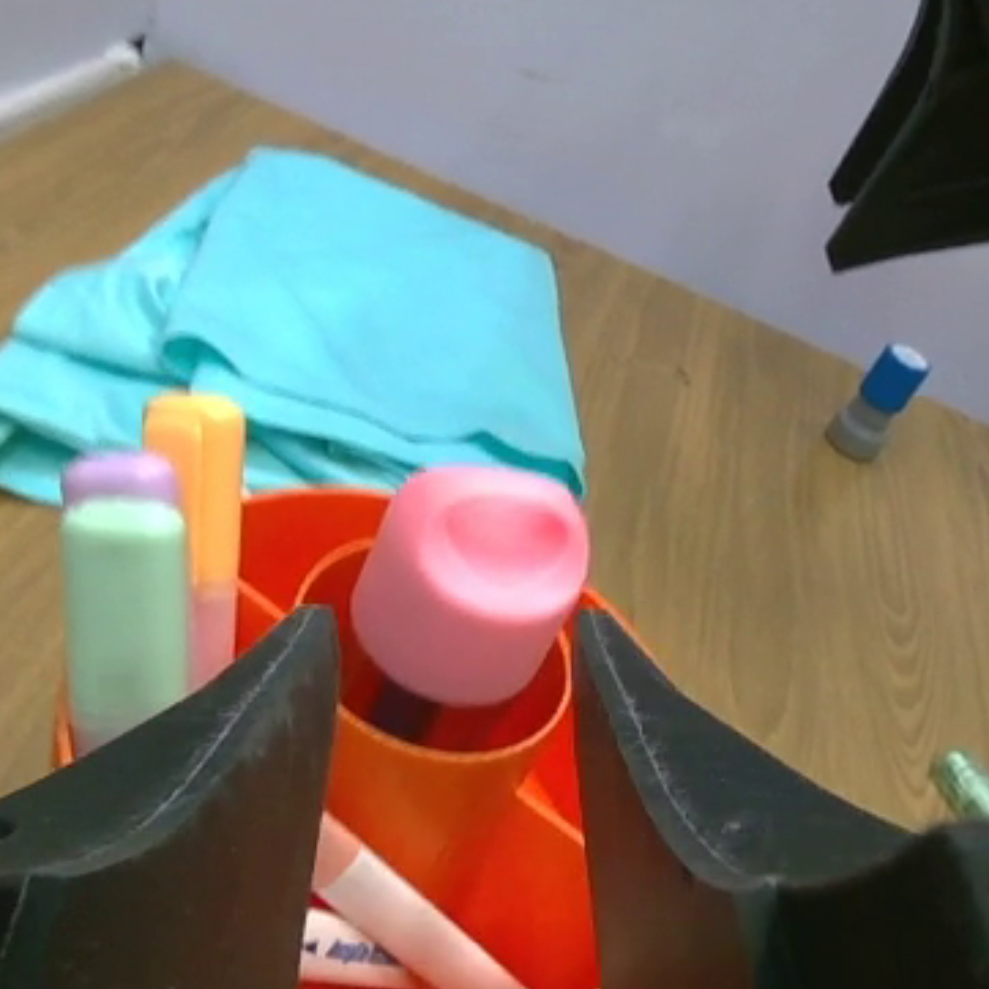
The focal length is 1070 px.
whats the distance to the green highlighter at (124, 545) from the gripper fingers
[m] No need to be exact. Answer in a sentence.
The gap is 0.08 m.
